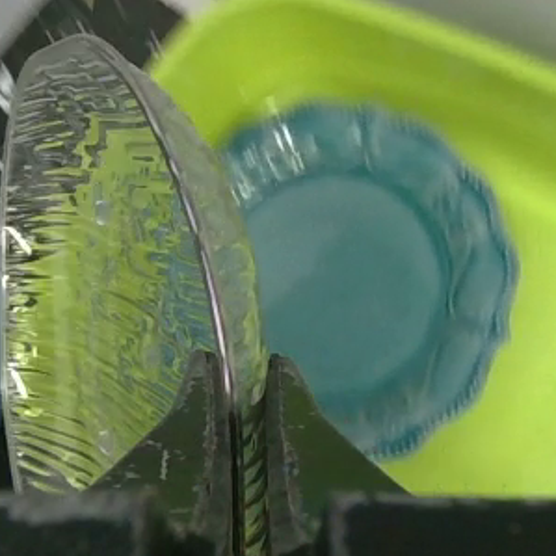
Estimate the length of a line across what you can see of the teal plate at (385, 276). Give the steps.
Actual span ≈ 18.8 cm
Edges: (347, 107), (424, 438)
Apparent span = √((424 - 347)² + (438 - 107)²) = 340 px
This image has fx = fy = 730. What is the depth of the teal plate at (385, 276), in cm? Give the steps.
Depth = focal length × actual span / apparent span = 730 × 18.8 / 340 = 40.4 cm
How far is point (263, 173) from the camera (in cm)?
43.3
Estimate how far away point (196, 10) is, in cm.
49.7
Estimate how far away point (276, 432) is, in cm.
9.9
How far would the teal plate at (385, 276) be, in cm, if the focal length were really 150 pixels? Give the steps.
Depth = focal length × actual span / apparent span = 150 × 18.8 / 340 = 8.3 cm
